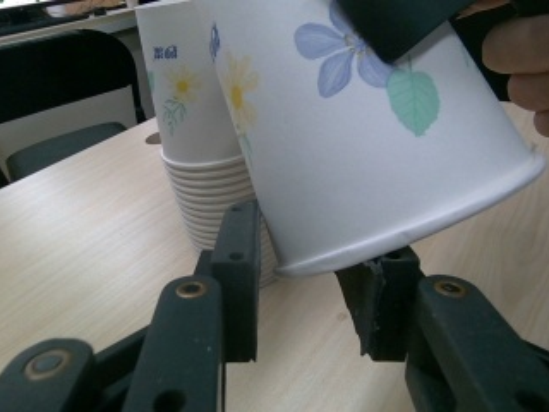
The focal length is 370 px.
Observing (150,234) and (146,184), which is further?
(146,184)

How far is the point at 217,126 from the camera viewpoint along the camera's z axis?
19.6 centimetres

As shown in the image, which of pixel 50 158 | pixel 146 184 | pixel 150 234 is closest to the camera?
pixel 150 234

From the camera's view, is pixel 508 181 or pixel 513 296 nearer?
pixel 508 181

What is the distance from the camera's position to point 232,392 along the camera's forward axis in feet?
0.66

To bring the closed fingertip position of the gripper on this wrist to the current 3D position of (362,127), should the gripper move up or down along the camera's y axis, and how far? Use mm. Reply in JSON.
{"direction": "up", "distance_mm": 24}

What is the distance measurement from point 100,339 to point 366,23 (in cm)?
24.5

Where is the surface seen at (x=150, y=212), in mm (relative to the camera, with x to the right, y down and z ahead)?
(-122, 6, 361)

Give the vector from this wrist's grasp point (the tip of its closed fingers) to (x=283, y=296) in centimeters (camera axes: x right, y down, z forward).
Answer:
(0.0, 5.3, 13.9)

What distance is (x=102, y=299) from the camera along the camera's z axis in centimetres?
27.1

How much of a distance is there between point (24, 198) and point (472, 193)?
0.48m

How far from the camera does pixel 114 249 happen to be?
318 mm

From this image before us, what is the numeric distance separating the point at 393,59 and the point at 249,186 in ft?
0.49

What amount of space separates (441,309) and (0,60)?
1.01 m

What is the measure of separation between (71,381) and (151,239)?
28.5 cm

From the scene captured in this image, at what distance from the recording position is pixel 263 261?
25.2 cm

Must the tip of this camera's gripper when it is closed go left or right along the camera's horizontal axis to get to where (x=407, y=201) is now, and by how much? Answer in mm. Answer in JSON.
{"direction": "right", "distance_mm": 20}

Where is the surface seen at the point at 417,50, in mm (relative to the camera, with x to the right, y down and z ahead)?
(29, -32, 77)

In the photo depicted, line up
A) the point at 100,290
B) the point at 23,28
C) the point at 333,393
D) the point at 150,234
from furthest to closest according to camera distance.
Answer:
the point at 23,28 > the point at 150,234 > the point at 100,290 > the point at 333,393

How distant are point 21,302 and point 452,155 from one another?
1.042 ft

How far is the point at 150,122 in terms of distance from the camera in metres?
0.58

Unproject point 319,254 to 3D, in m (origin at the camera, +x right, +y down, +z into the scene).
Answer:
(0.010, 0.011, 0.084)

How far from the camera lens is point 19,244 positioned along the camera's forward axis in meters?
0.34

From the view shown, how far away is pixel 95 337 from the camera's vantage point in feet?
0.80

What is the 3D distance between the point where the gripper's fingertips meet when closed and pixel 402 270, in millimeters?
41

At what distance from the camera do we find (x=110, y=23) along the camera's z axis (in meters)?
1.31

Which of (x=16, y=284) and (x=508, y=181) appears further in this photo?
(x=16, y=284)
